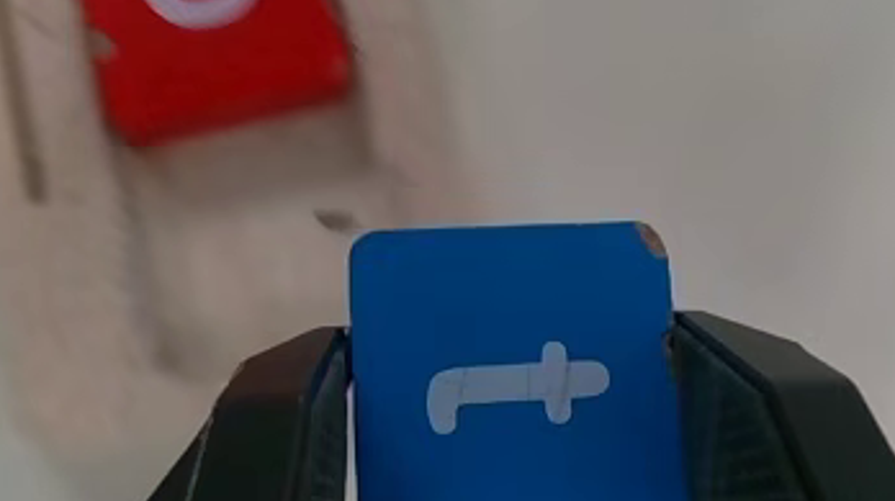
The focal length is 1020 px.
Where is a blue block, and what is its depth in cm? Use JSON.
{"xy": [518, 422], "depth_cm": 9.5}
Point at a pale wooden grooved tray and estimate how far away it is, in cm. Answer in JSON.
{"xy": [142, 271], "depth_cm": 13.4}
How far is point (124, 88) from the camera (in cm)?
13.3
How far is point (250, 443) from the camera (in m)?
0.07
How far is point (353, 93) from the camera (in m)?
0.14
